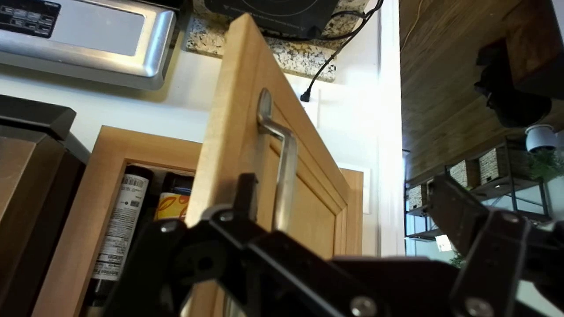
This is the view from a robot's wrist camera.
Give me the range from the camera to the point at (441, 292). Somewhere near 83mm.
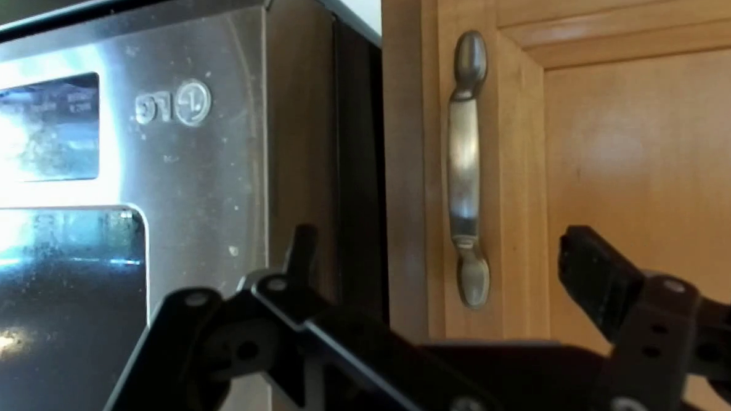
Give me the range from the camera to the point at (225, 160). Somewhere near 180mm.
